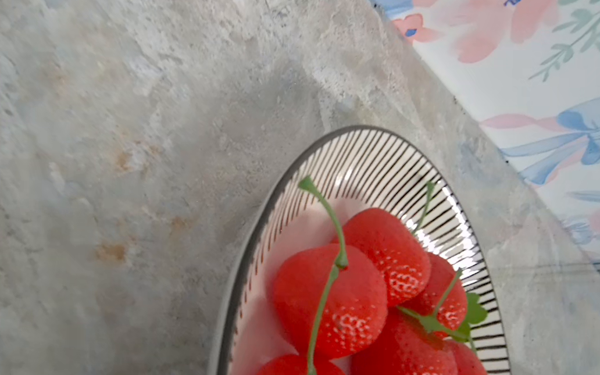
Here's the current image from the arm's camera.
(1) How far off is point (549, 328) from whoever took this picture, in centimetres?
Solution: 46.8 cm.
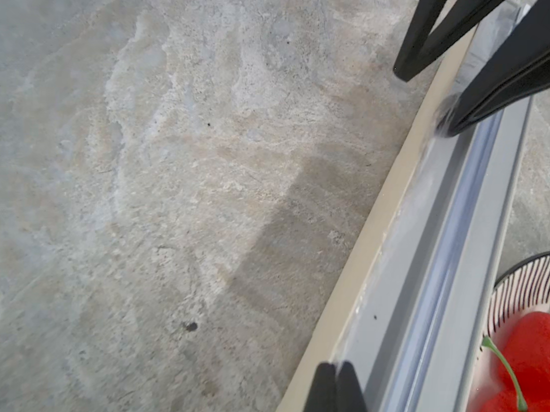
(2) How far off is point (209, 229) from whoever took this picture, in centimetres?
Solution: 18.4 cm.
